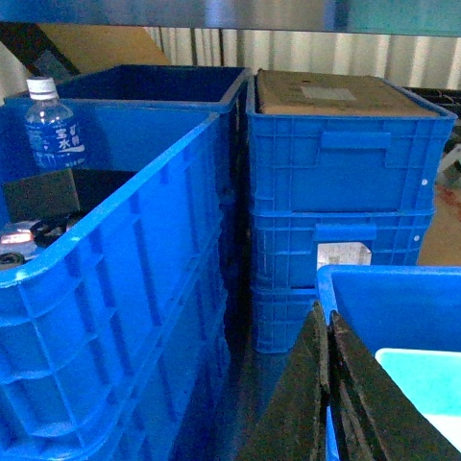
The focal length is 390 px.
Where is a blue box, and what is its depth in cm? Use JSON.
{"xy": [314, 163], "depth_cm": 59.5}
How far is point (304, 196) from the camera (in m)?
0.620
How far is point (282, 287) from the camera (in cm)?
70.3
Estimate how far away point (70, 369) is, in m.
0.252
